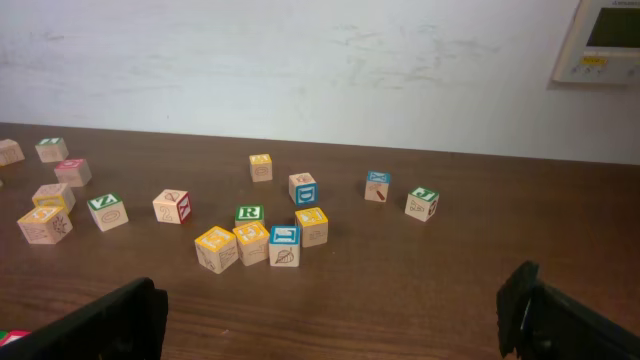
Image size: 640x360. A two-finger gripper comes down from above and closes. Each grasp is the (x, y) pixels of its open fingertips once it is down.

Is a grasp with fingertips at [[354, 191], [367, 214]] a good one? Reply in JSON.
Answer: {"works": false, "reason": "misses"}

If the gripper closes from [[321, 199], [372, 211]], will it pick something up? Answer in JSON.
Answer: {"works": false, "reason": "misses"}

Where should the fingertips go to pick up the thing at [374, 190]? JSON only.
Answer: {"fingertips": [[359, 189], [394, 195]]}

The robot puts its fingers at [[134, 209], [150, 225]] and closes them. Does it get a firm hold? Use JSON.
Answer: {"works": false, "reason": "slips"}

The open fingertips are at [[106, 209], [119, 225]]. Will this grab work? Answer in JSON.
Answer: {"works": true}

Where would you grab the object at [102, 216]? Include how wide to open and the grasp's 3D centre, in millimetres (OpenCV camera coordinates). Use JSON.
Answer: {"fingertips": [[88, 215], [134, 220]], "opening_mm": 62, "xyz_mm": [-252, 47, 393]}

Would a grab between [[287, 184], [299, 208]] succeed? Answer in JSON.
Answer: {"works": true}

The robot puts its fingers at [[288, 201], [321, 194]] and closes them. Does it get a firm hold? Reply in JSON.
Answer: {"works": true}

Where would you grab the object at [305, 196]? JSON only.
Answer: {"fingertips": [[282, 194], [324, 194]]}

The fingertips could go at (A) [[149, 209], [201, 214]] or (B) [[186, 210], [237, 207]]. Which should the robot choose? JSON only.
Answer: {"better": "A", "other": "finger_hits_object"}

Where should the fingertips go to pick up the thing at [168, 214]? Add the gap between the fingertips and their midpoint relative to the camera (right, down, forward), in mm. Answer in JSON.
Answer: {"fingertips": [[152, 227], [193, 199]], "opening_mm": 68, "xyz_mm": [-180, 42, 407]}

